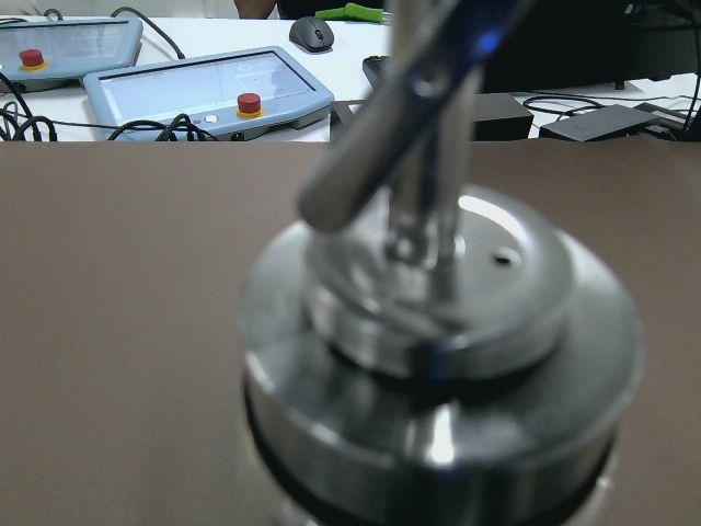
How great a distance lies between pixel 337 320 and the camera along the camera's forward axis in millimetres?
119

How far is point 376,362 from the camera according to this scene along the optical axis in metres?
0.117

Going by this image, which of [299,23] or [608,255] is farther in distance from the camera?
[299,23]

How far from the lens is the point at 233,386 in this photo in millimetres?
258

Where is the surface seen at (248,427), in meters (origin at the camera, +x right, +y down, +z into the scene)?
(-0.028, 0.045, 0.138)

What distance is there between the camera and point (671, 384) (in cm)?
27.2

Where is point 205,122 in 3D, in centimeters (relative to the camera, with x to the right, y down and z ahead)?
(-17.9, -17.0, 62.0)

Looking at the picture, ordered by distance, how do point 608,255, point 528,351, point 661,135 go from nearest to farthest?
point 528,351 → point 608,255 → point 661,135

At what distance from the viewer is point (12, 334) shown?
0.276 metres

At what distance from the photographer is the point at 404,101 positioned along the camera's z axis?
9.3cm

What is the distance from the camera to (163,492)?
0.712 feet

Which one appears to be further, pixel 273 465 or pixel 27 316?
pixel 27 316

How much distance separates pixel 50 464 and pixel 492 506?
200mm

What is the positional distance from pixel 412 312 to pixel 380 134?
0.134ft

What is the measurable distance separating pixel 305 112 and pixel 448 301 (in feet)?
1.917

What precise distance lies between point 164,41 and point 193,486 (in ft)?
2.848

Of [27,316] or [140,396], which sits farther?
[27,316]

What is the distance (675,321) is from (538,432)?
0.815 ft

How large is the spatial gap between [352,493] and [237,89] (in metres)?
0.667

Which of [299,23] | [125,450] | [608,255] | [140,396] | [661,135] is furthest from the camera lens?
[299,23]

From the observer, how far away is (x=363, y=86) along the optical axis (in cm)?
79.9

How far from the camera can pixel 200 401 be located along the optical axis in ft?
0.823

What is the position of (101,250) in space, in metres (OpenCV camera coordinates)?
(-0.164, -0.007, 0.330)
